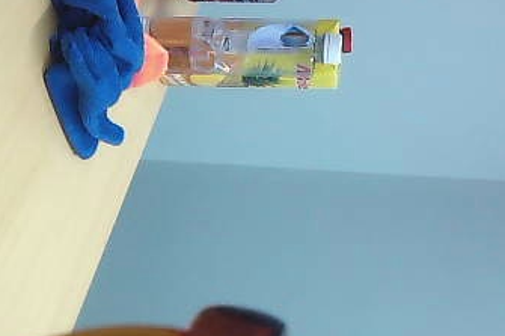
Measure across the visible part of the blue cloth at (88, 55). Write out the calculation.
True size ≈ 7.7 cm
Opposite edges: (51, 54), (141, 58)
Size in pixels = √((141 - 51)² + (58 - 54)²) = 90 px
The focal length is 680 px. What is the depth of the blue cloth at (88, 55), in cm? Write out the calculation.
Distance from the camera = focal length · true size / size in pixels = 680 · 7.7 / 90 = 58.2 cm
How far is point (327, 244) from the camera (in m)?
2.24
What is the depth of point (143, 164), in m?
2.57
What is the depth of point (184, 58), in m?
0.81
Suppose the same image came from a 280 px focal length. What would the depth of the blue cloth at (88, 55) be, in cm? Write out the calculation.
Distance from the camera = focal length · true size / size in pixels = 280 · 7.7 / 90 = 24.0 cm
